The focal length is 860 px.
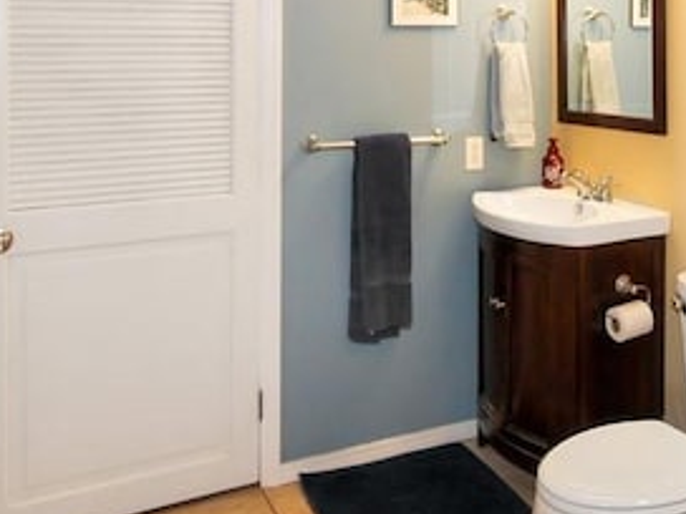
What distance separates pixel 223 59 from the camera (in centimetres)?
279

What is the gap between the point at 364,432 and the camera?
3188 millimetres

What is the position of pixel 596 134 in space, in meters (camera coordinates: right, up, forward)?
(0.92, 0.44, 3.02)

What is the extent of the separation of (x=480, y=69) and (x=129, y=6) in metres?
1.23

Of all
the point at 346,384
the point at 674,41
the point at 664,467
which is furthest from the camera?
the point at 346,384

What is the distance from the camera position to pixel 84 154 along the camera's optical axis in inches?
106

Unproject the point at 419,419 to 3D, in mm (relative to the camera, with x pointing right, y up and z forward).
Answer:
(294, -591, 3257)

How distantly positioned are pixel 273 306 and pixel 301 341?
6.4 inches

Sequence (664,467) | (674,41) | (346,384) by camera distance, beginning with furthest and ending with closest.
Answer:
(346,384) > (674,41) > (664,467)

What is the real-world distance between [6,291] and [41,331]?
16 centimetres

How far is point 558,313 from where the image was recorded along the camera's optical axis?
2.67 m

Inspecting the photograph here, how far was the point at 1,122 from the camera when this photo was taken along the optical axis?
8.53ft

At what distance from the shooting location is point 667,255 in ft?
8.92

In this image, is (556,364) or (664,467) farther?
(556,364)

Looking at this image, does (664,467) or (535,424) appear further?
(535,424)

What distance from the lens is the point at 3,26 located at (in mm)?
2547

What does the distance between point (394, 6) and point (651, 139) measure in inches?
39.2

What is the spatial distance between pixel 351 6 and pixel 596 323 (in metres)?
1.33

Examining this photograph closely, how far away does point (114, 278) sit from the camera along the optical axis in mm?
2816

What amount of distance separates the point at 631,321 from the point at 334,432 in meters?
1.15

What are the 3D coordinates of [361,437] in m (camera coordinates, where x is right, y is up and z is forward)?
(0.08, -0.63, 3.19)

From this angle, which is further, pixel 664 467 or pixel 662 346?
pixel 662 346

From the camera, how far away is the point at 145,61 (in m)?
2.70
